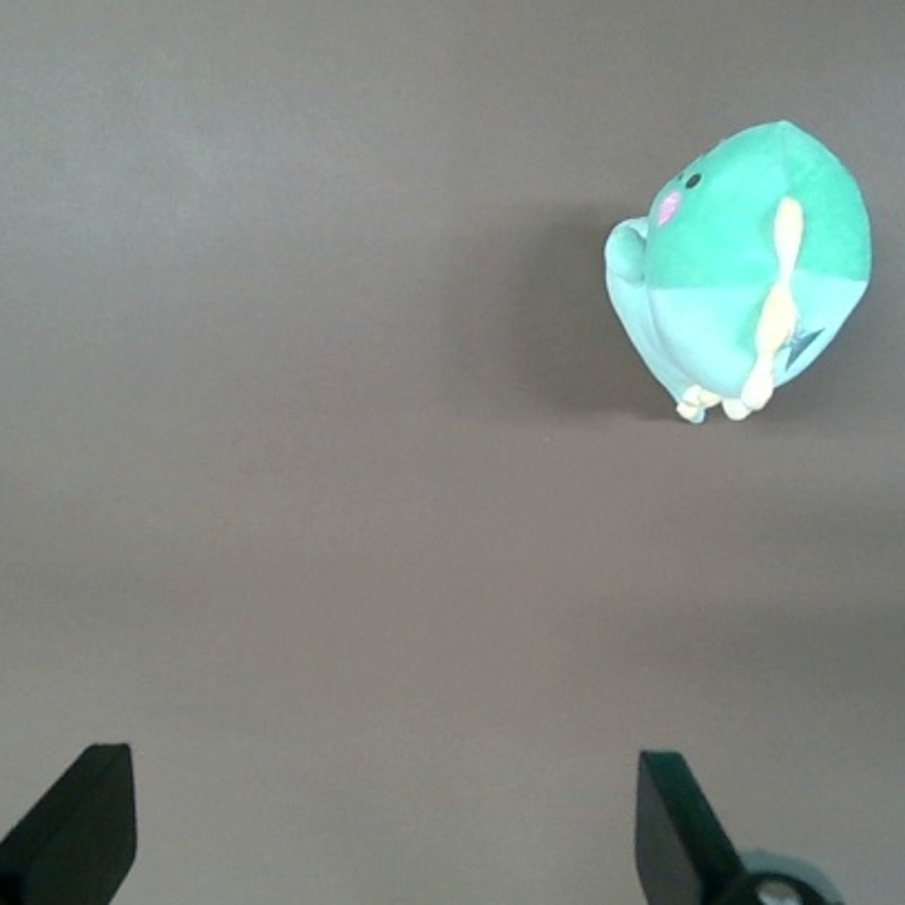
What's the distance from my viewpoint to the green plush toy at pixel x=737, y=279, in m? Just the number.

0.384

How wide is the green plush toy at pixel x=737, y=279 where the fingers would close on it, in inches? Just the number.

4.2

